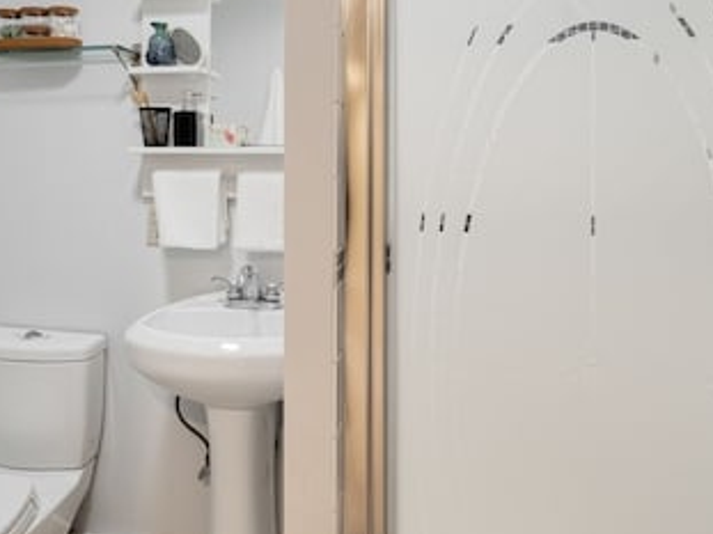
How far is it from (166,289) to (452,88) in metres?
1.24

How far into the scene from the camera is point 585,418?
1197 millimetres

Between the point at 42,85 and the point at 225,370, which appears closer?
the point at 225,370

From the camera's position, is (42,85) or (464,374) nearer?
(464,374)

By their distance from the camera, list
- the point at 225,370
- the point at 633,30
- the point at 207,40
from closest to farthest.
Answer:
the point at 633,30
the point at 225,370
the point at 207,40

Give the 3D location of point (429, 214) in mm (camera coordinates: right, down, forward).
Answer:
(127, -99, 1193)

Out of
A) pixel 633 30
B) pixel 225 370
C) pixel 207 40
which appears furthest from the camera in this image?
pixel 207 40

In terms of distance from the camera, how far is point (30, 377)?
1.98m

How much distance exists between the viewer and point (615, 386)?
1.19 metres

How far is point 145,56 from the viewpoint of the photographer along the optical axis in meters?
1.89

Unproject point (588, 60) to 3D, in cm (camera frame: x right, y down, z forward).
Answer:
(39, -35, 112)

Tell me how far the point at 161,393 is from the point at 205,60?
1024 millimetres

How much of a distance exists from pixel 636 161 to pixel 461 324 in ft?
1.31

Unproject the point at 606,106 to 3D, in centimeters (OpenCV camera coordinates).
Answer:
(42, -27, 113)

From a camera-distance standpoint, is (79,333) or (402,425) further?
(79,333)

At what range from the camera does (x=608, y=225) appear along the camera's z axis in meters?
1.15

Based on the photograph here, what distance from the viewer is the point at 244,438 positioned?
1.72m

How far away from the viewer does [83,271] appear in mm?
2084

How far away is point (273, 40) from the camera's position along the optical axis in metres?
1.93

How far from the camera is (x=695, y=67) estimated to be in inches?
43.5

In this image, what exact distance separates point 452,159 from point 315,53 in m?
0.30

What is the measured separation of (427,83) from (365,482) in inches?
28.1

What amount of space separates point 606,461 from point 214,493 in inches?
39.5
